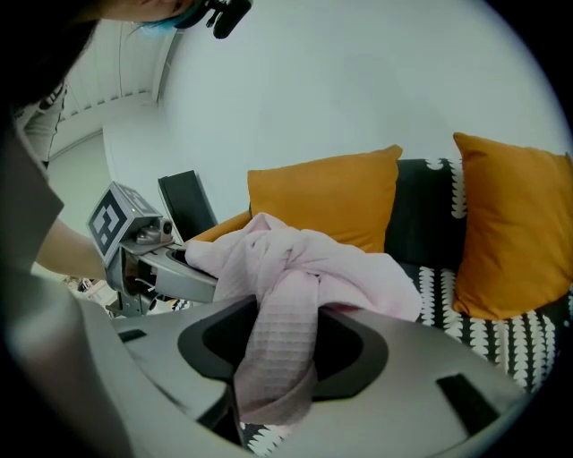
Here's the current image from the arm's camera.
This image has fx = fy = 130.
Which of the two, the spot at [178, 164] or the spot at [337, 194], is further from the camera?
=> The spot at [178, 164].
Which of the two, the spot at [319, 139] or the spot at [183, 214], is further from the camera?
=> The spot at [183, 214].
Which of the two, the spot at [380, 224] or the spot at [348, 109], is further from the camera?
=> The spot at [348, 109].
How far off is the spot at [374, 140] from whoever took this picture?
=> 34.3 cm.
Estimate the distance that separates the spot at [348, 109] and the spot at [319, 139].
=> 15.2 cm.
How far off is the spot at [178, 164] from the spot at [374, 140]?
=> 215.1 cm.
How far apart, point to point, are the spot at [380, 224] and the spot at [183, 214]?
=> 148.1 cm.
